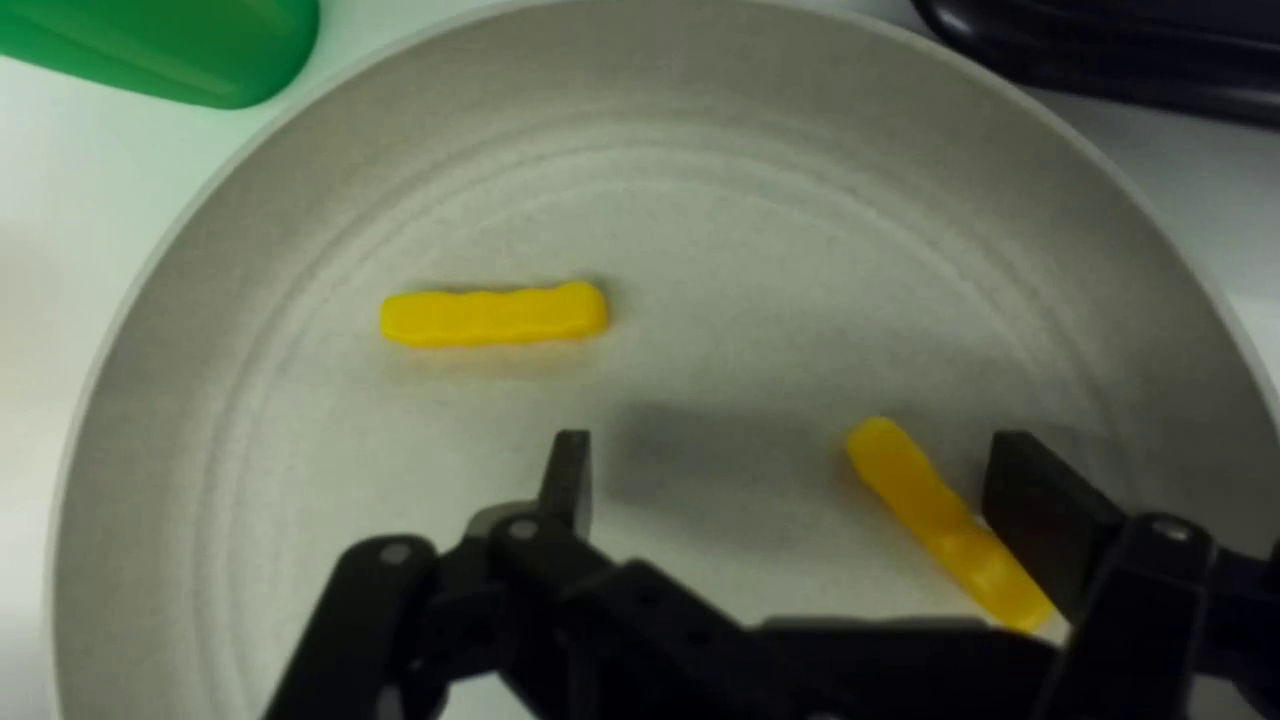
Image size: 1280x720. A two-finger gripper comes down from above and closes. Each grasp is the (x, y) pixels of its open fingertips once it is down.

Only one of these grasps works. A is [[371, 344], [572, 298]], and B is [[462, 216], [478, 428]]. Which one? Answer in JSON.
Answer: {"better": "B", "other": "finger_hits_object"}

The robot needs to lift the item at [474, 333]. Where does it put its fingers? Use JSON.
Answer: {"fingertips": [[491, 216], [509, 423]]}

